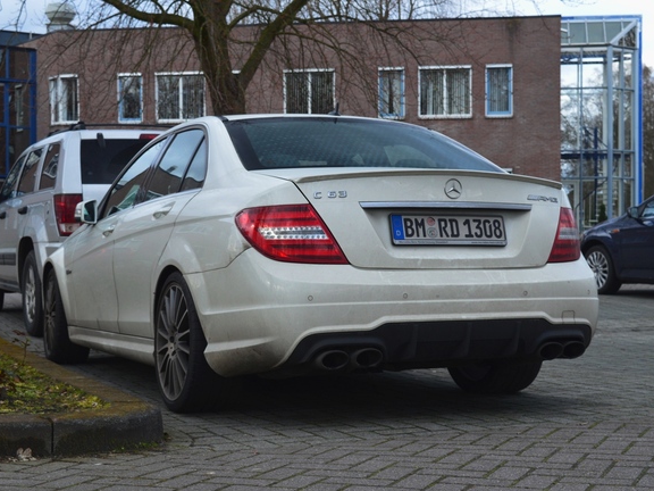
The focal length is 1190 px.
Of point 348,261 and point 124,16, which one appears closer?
point 348,261

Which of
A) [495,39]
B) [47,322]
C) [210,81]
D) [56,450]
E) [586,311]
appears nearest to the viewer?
[56,450]

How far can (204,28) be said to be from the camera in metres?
16.7

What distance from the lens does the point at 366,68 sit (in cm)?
1762

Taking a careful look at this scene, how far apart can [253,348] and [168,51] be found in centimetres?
1310

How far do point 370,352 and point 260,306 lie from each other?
552mm

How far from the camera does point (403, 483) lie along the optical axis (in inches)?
167

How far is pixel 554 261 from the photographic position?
5.86 metres

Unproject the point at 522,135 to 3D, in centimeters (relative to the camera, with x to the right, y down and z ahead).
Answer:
(634, -355, 3859)

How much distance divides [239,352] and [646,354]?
466cm

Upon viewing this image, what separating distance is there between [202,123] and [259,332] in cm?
164

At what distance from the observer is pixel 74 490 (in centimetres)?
425

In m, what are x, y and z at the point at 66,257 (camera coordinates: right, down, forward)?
(-1.77, 0.08, 8.09)

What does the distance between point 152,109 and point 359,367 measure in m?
31.8

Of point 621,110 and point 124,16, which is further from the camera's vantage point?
point 621,110

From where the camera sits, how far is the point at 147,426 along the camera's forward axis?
5094 mm

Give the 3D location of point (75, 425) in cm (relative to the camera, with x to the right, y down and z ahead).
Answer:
(-104, 74, 493)

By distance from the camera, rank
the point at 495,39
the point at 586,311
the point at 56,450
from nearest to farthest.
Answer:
1. the point at 56,450
2. the point at 586,311
3. the point at 495,39

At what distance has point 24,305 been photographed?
10.3m

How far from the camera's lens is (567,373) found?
7819mm

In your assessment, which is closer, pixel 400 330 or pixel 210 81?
pixel 400 330

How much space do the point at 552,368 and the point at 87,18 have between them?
444 inches

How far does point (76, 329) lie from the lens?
306 inches
